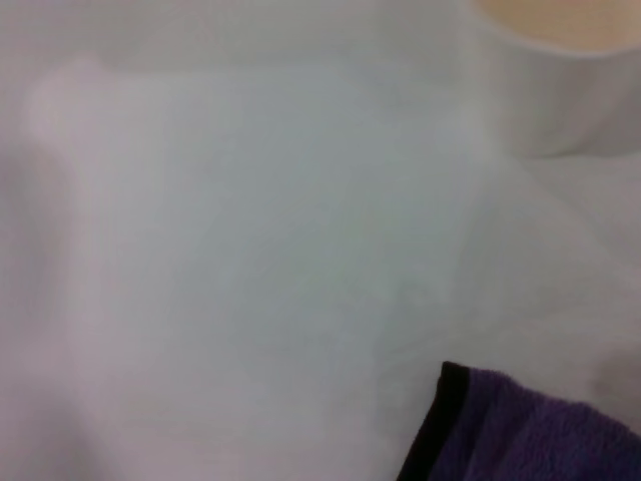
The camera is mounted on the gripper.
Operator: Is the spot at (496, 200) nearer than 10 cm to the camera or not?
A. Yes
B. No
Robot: B
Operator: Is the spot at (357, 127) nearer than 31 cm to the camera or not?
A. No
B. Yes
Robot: B
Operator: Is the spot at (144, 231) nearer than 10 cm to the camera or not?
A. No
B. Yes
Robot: A
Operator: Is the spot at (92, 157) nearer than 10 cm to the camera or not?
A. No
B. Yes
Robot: A
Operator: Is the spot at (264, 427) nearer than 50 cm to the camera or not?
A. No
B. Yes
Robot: B
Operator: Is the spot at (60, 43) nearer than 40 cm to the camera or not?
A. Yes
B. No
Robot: A
